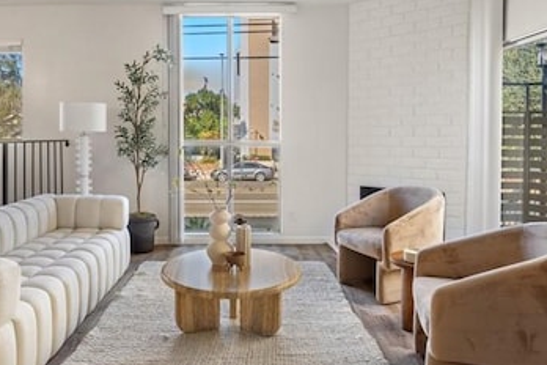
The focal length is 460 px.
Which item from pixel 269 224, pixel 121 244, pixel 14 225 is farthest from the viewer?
pixel 269 224

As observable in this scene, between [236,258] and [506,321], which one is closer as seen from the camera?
[506,321]

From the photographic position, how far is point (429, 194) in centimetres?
375

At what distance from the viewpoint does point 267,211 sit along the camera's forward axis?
203 inches

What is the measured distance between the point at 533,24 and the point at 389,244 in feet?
6.25

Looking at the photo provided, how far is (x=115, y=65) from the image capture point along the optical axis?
477 cm

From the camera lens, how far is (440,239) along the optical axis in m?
3.52

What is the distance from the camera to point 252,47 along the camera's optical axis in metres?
4.97

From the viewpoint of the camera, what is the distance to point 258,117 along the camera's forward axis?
504 centimetres

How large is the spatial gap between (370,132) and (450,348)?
9.92 ft

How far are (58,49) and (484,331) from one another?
15.4 feet

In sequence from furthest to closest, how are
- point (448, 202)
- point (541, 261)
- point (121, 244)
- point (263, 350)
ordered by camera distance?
point (448, 202) → point (121, 244) → point (263, 350) → point (541, 261)

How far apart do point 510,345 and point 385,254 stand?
138 centimetres

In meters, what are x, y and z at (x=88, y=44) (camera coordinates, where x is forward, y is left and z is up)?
(4.74, 2.01, 1.50)

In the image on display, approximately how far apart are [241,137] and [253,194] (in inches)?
25.7

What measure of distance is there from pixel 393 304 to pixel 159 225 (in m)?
2.67

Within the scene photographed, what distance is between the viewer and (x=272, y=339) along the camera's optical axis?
2731 millimetres

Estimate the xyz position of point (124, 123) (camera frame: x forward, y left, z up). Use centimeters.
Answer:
(483, 162, 65)

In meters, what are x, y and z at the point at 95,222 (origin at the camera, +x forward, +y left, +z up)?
(3.71, 1.47, -0.32)

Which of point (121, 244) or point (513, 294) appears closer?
point (513, 294)

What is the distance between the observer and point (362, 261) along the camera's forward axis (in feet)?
12.6

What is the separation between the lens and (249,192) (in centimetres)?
517

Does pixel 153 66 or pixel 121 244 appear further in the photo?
pixel 153 66
